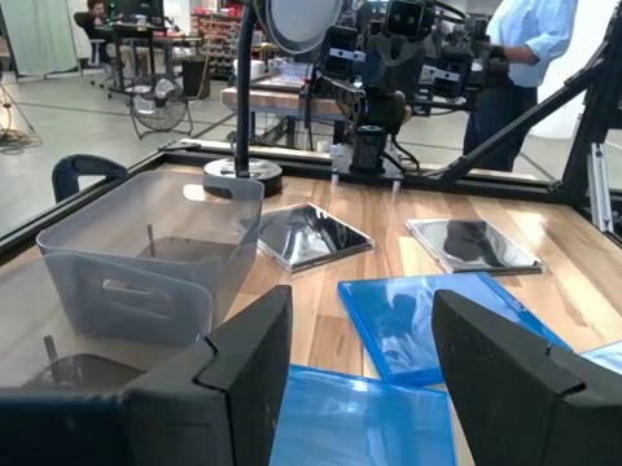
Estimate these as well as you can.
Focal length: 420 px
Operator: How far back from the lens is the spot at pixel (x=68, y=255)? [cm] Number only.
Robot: 32.4
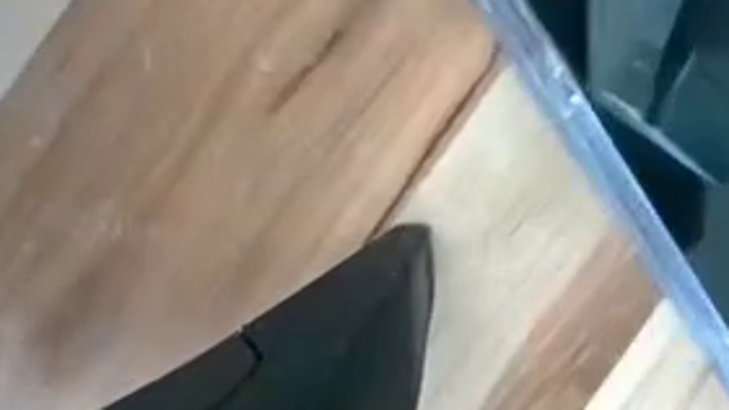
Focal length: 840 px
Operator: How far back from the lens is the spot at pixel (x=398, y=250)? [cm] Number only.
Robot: 9.7
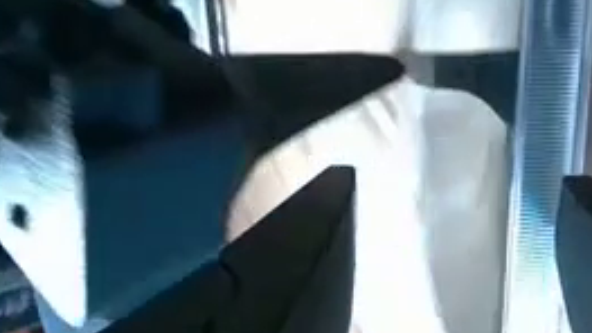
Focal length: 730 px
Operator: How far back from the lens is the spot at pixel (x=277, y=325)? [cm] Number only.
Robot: 6.6
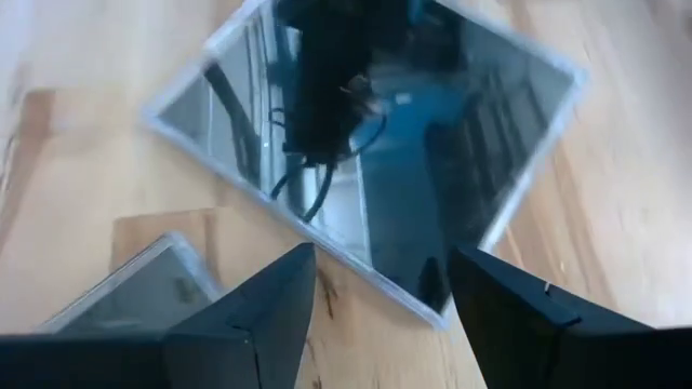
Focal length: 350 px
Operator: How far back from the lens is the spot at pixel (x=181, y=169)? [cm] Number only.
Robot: 14.5
